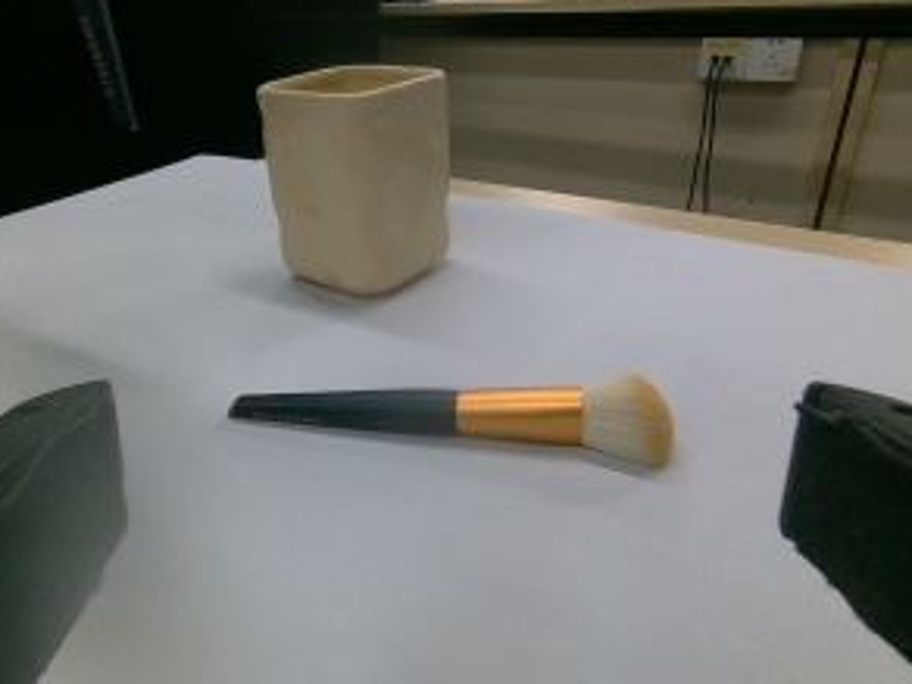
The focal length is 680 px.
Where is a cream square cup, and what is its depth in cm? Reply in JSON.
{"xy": [354, 123], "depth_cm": 32.1}
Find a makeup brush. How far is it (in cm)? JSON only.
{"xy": [607, 413], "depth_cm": 23.9}
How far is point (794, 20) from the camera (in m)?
0.94
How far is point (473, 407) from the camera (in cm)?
25.6
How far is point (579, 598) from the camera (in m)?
0.20
